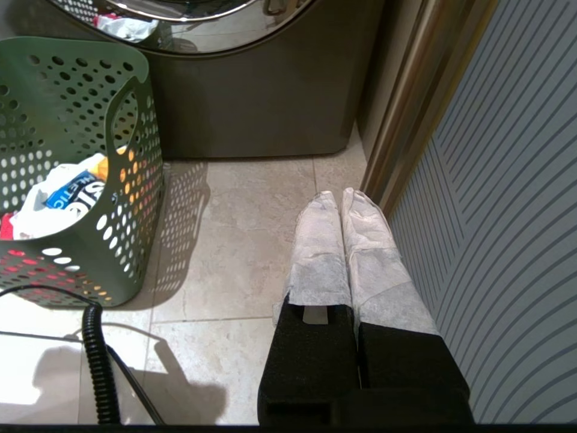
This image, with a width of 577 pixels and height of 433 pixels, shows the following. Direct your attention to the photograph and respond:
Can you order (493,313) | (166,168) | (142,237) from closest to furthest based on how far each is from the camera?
(493,313), (142,237), (166,168)

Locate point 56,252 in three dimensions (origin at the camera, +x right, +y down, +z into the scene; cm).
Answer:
(-28.9, 4.4, 49.1)

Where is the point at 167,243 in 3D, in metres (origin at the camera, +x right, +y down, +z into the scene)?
(-0.247, 0.054, 0.803)

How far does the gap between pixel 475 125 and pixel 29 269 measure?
57.1 cm

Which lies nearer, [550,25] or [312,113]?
[550,25]

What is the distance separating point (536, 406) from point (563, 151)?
6.68 inches

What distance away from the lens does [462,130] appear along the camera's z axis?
0.33 m

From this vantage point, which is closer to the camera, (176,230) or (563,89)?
(563,89)

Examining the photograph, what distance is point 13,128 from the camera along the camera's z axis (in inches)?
27.82

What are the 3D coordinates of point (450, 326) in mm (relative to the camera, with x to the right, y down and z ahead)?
(153, 104, 358)

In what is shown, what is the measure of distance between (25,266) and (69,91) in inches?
14.38

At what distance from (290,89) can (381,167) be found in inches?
18.15

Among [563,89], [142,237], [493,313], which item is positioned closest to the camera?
[563,89]

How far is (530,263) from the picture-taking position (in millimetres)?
250

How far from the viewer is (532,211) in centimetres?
24.7

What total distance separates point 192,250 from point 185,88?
31.6 cm

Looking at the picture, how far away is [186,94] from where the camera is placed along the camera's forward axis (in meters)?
0.76

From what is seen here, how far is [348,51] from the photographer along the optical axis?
0.70m

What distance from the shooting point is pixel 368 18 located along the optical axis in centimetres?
66.0

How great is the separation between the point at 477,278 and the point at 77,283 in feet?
1.82

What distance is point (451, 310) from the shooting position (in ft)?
1.17

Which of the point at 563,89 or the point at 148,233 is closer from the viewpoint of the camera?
the point at 563,89

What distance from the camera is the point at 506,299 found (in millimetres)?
276
